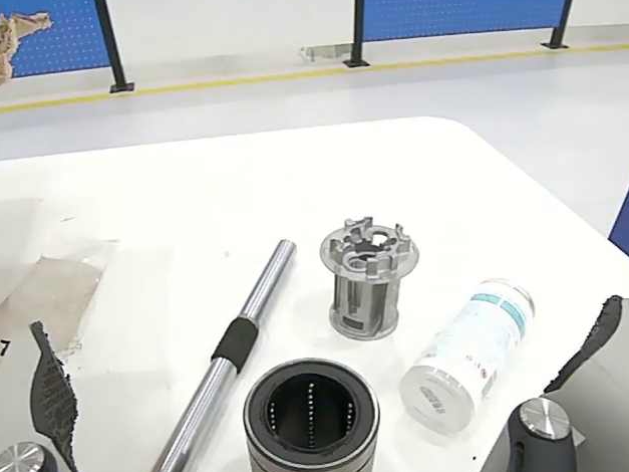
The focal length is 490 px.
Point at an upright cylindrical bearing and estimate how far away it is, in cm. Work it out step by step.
Pixel: (309, 465)
Edge pixels: (247, 447), (374, 464)
Apparent span = sqrt((374 - 247)**2 + (464 - 447)**2) = 128 px
Actual span ~ 4.5 cm
Depth = focal length * actual span / apparent span = 490 * 4.5 / 128 = 17.2 cm
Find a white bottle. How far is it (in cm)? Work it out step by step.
Pixel: (469, 357)
Edge pixels: (437, 333), (500, 375)
Apparent span = sqrt((500 - 437)**2 + (375 - 333)**2) = 76 px
Actual span ~ 3.7 cm
Depth = focal length * actual span / apparent span = 490 * 3.7 / 76 = 23.9 cm
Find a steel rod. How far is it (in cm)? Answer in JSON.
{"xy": [213, 390], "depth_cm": 25.7}
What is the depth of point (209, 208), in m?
0.425
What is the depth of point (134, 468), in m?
0.233
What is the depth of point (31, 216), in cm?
42.0
